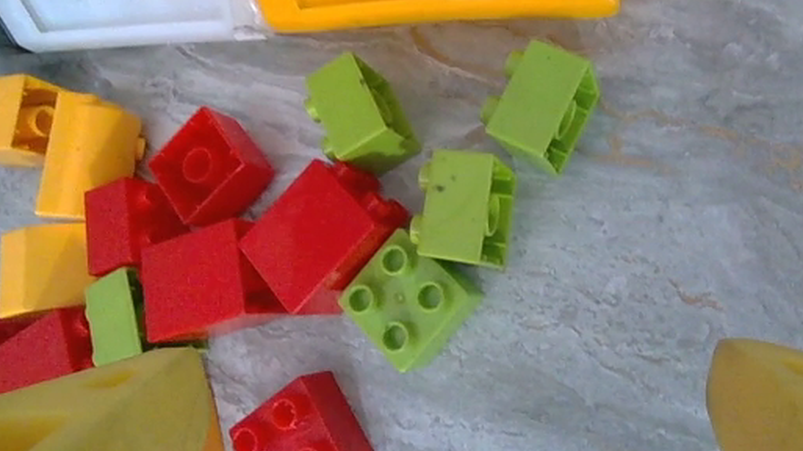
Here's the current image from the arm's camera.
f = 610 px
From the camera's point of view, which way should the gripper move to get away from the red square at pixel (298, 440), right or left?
Right
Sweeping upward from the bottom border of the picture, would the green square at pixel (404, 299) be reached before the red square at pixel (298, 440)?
No
